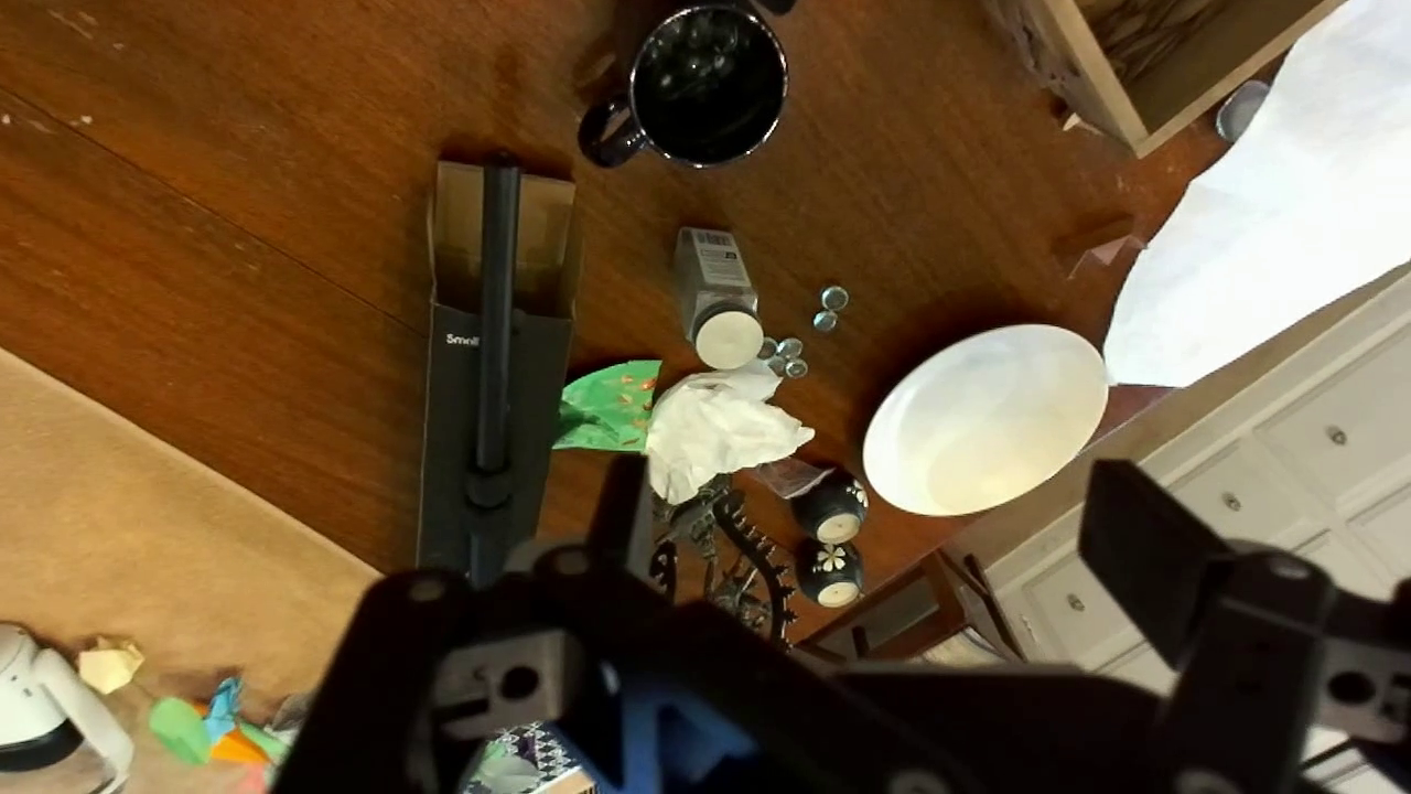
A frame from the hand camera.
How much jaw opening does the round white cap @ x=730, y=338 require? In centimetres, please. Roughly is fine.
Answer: 4cm
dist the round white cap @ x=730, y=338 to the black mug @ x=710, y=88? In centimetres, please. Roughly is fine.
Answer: 15cm
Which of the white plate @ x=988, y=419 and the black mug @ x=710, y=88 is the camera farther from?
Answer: the white plate
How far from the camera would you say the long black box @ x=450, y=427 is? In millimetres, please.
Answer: 551mm
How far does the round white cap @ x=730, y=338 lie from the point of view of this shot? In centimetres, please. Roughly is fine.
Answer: 49cm
